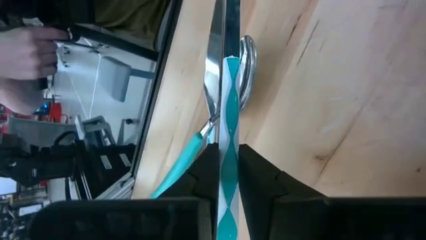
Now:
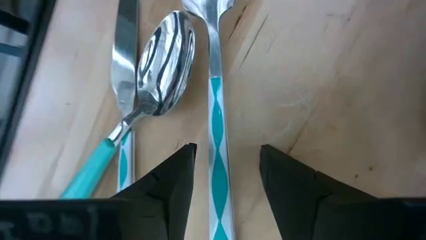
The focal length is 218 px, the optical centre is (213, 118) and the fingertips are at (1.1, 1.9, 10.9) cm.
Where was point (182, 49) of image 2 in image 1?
[247, 63]
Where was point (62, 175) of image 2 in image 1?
[172, 157]
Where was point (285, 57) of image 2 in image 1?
[335, 56]
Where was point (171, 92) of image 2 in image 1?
[241, 93]
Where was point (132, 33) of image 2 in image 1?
[218, 44]
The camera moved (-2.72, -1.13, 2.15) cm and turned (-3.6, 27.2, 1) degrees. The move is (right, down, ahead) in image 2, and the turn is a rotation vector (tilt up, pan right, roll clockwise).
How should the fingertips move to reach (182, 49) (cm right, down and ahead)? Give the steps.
In image 1: (247, 63)
Lens distortion: small
Without the rotation = (247, 63) rotated by (3.6, -27.2, -1) degrees = (139, 46)
Shift in x = 139 − 182 = -43 px
Pixels from centre = 139 − 213 = -74 px
Depth = (focal length × move right − pixels from centre × move ahead) / shift = (218 × (-2.72) − (-74) × 2.15) / (-43) = (-592.96 − (-159.1)) / (-43) = -433.86 / (-43) = 10.1 cm
Right of the camera = (x − centre x) × depth / focal length = (182 − 213) × 10.1 / 218 = -1.4 cm
Down from the camera = (y − centre y) × depth / focal length = (49 − 118) × 10.1 / 218 = -3.2 cm
From the fingertips = (right, down, depth) − fingertips = (-1.4, -3.2, 10.1) − (1.1, 1.9, 10.9) = (-2.5, -5.1, -0.8) cm
Between the fingers? no
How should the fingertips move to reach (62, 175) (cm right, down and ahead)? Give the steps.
In image 1: (172, 157)
Lens distortion: small
Without the rotation = (172, 157) rotated by (3.6, -27.2, -1) degrees = (46, 152)
Shift in y = 152 − 175 = -23 px
Pixels from centre = 152 − 118 = 34 px
Depth = (focal length × move down − pixels from centre × move ahead) / shift = (218 × (-1.13) − 34 × 2.15) / (-23) = (-246.34 − 73.1) / (-23) = -319.44 / (-23) = 13.9 cm
Right of the camera ≈ -9.8 cm
Down from the camera ≈ 3.6 cm
From the fingertips = (right, down, depth) − fingertips = (-9.8, 3.6, 13.9) − (1.1, 1.9, 10.9) = (-10.9, 1.7, 3.0) cm
Between the fingers? no
